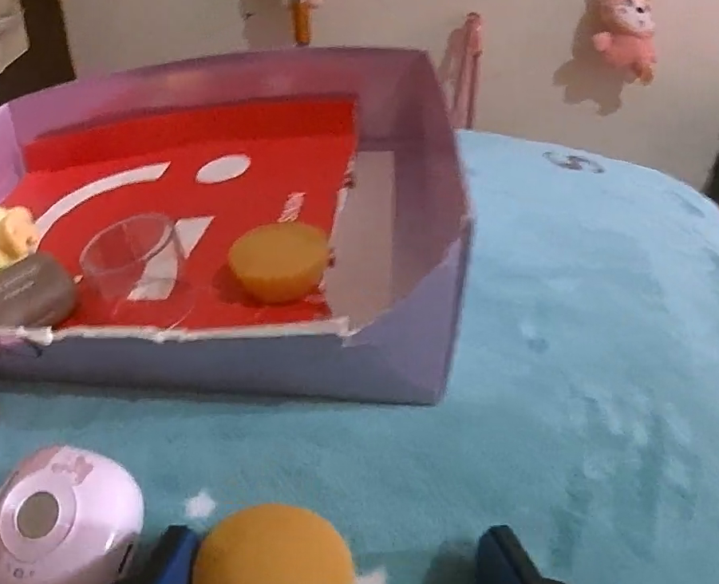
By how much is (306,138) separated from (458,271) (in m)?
0.217

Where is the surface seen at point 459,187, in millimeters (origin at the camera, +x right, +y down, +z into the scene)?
(26, -28, 126)

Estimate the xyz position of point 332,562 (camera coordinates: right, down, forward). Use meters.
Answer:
(-0.006, 0.059, 0.096)

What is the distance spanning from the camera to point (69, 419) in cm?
14.6

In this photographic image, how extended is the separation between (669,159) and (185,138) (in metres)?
1.333

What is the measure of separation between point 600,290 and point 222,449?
17.2cm

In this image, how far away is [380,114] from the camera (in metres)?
0.305

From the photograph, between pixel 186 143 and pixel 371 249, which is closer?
pixel 371 249

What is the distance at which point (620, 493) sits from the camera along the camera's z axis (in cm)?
12.6

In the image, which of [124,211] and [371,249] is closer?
[371,249]

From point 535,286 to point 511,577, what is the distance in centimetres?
14.1

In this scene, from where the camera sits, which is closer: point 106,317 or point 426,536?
point 426,536

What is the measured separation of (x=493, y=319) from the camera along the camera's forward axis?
18.5 centimetres

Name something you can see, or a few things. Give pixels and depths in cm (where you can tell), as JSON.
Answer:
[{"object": "clear cup", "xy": [130, 254]}, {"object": "orange puck", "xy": [276, 262], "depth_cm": 18.1}, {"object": "orange disc", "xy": [273, 578], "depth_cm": 9.3}, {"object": "pink camera-like case", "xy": [58, 544], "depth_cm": 8.9}]

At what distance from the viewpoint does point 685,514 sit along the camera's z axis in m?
0.118

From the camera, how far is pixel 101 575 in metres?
0.090

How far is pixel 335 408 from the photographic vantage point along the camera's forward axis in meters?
0.151

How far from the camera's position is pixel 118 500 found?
10.4cm
